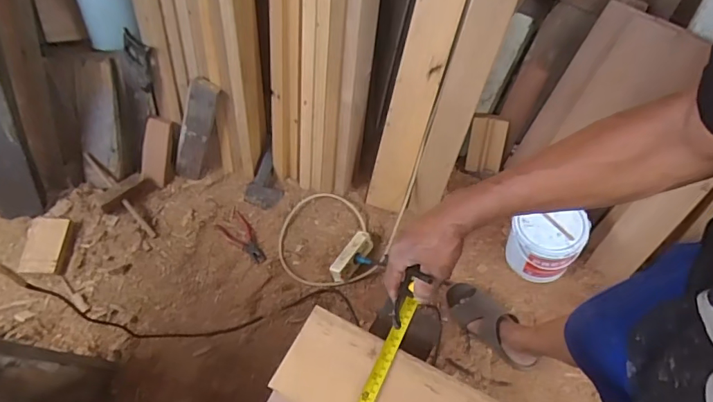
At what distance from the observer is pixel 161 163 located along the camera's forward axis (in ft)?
4.61

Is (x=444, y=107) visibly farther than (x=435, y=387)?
Yes

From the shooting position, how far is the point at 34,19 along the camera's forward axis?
133.9 centimetres

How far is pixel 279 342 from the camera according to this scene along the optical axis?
1233 mm

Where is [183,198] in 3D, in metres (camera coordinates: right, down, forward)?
(-0.537, -0.008, 1.436)

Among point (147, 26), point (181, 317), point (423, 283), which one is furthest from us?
point (181, 317)

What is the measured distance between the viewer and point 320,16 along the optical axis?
105.4 centimetres

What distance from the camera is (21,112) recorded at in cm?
123.9

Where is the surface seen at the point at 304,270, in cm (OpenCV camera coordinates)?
(-14.9, 20.1, 134.1)

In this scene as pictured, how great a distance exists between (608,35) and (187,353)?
1337 millimetres

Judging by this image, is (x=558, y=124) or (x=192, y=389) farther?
(x=558, y=124)

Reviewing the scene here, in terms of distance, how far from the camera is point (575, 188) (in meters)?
0.45

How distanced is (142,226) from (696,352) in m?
1.34

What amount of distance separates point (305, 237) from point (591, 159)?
1.05m

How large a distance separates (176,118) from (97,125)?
0.771 ft

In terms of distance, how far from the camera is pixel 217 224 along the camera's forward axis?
139.6cm

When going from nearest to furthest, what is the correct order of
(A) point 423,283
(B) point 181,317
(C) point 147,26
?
(A) point 423,283
(C) point 147,26
(B) point 181,317

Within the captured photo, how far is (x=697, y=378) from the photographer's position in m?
0.45

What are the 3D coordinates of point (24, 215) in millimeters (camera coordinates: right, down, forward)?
(-961, 43, 1342)

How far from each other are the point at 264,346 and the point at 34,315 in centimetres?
62.6

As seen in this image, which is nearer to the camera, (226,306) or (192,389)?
(192,389)

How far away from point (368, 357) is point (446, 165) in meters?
0.83

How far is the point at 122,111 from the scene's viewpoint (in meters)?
1.33
